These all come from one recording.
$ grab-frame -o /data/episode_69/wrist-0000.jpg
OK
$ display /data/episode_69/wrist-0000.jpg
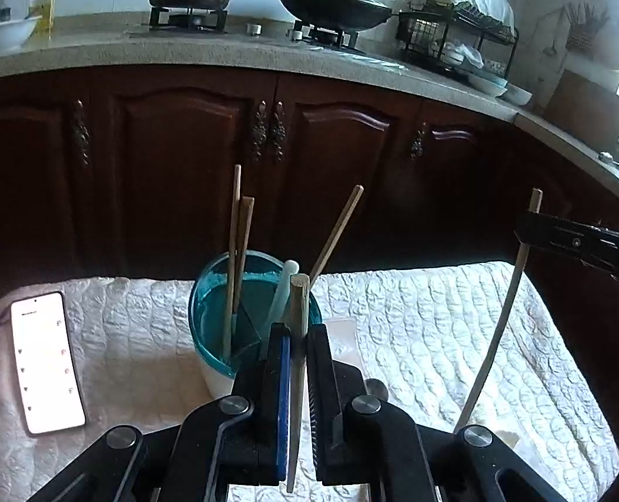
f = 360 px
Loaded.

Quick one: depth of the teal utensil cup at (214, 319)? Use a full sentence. From where the picture was taken, the teal utensil cup at (214, 319) is about 31.7 cm away.
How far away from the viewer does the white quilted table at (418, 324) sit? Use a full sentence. Looking through the camera, the white quilted table at (418, 324) is about 47.1 cm away.
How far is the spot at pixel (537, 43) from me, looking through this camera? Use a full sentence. Relative to the camera, the spot at pixel (537, 43) sits at a depth of 120.4 cm.
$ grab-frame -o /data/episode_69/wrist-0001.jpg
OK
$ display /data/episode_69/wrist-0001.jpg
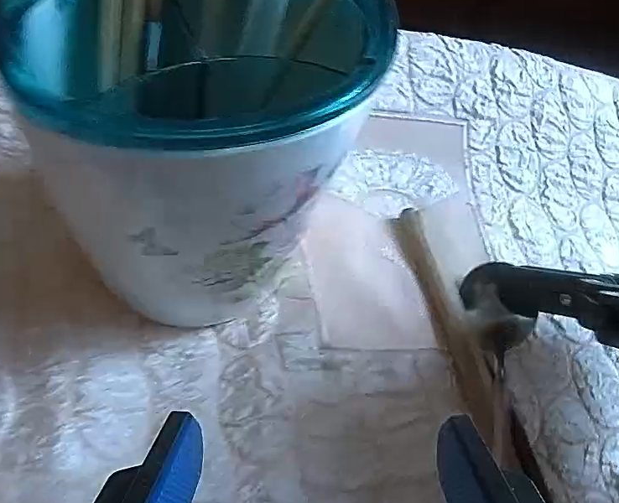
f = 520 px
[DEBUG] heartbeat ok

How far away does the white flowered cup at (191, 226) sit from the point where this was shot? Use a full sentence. The scene depth at the white flowered cup at (191, 226) is 12.9 cm.
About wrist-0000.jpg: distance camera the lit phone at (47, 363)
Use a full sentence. The lit phone at (47, 363) sits 28.6 cm from the camera.
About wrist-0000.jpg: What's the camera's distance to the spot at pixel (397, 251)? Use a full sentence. Looking through the camera, the spot at pixel (397, 251) is about 114.0 cm away.
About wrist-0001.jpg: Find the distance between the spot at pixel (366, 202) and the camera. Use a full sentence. The distance between the lens and the spot at pixel (366, 202) is 24.3 cm.
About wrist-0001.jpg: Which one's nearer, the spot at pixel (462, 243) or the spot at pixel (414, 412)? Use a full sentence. Between the spot at pixel (462, 243) and the spot at pixel (414, 412), the lens is nearest to the spot at pixel (414, 412).
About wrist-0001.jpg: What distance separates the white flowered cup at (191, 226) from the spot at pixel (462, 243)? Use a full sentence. The real-world distance between the white flowered cup at (191, 226) and the spot at pixel (462, 243) is approximately 15.1 cm.
